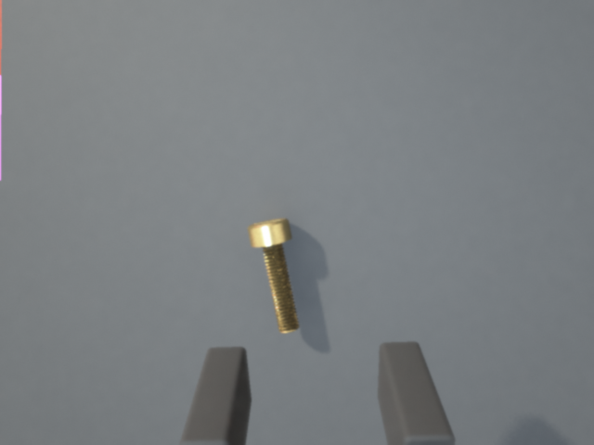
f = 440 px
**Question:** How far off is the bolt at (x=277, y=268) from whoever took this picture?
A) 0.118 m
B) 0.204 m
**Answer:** A) 0.118 m

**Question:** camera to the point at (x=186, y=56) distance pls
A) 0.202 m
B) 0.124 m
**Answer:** B) 0.124 m

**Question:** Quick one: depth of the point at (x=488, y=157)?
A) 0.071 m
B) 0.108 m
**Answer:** B) 0.108 m

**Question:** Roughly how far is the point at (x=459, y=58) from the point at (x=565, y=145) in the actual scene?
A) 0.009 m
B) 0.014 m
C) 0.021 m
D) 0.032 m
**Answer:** D) 0.032 m

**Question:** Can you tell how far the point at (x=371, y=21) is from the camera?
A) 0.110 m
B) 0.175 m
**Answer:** A) 0.110 m

